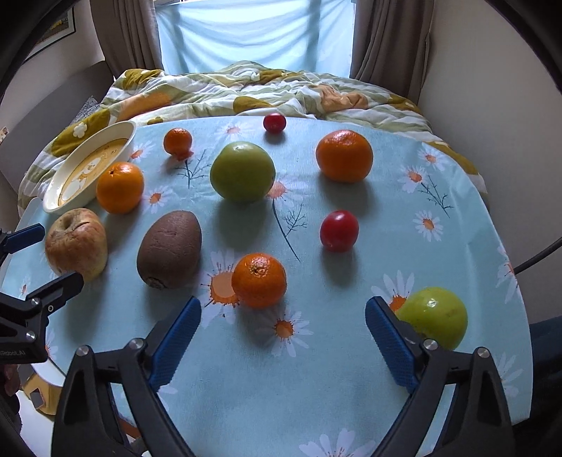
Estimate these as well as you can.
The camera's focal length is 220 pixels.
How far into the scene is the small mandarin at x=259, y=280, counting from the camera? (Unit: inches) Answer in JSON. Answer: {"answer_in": 5.0}
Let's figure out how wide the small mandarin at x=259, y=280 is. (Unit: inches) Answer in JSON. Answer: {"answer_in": 1.4}
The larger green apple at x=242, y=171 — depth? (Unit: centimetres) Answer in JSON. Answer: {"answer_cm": 16.2}
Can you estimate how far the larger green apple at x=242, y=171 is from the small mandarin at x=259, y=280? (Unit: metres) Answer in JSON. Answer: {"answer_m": 0.087}
